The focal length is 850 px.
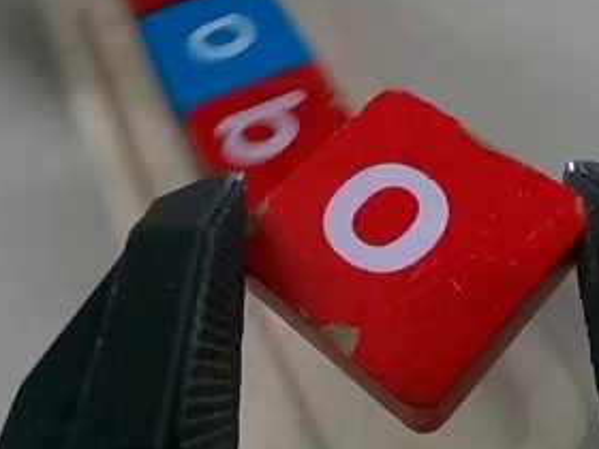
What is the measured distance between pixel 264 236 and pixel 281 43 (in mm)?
90

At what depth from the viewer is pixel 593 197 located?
0.310 feet

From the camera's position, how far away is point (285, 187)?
0.106 m

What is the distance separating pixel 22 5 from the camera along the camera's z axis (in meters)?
0.216

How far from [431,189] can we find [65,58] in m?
0.127

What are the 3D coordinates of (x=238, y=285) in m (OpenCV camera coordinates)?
(-0.007, 0.007, 0.100)

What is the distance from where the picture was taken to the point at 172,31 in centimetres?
18.8

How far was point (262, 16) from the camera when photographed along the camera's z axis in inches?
7.44

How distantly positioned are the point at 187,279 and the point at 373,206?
0.030 meters

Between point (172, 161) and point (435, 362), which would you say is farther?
point (172, 161)

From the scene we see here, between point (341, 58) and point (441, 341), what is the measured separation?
113 millimetres

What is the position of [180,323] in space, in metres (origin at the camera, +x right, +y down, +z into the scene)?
(-0.010, 0.008, 0.073)

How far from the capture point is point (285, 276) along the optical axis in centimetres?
10.0

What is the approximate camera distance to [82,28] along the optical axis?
0.665 feet

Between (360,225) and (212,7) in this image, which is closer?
(360,225)

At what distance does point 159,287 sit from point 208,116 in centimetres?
10.0

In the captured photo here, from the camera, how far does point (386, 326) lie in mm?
93

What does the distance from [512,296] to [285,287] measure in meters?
0.026

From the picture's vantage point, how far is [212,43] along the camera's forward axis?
185 millimetres

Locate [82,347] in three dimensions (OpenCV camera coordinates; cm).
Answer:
(-1.8, 1.0, 7.2)

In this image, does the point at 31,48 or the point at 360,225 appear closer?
the point at 360,225
